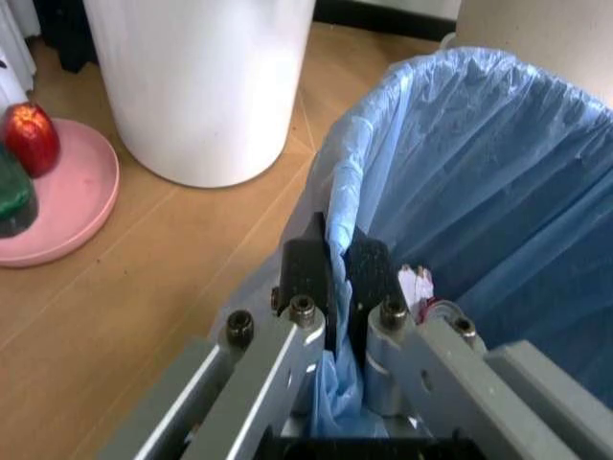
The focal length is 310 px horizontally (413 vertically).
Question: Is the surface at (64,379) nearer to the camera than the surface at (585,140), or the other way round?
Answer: the surface at (585,140)

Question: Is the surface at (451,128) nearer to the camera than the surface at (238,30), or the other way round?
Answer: the surface at (451,128)

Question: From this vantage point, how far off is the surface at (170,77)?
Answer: roughly 42.2 centimetres

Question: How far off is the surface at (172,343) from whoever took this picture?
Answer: roughly 42.6 centimetres

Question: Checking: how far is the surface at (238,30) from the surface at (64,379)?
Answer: roughly 39.3 centimetres

